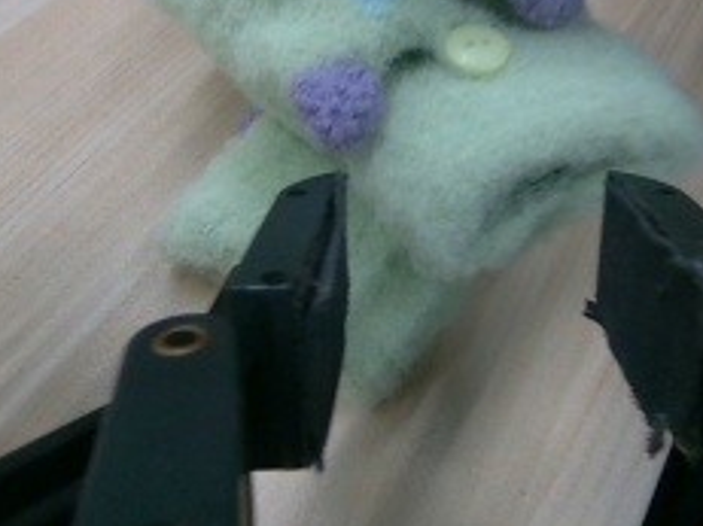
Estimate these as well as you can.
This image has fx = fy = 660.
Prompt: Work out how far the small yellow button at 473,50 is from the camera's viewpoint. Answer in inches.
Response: 4.6 in.

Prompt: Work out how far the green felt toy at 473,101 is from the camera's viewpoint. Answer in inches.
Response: 4.5 in.

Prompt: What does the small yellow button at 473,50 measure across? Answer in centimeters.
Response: 1.2 cm.

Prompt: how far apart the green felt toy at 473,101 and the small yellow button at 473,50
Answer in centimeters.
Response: 1.0 cm.

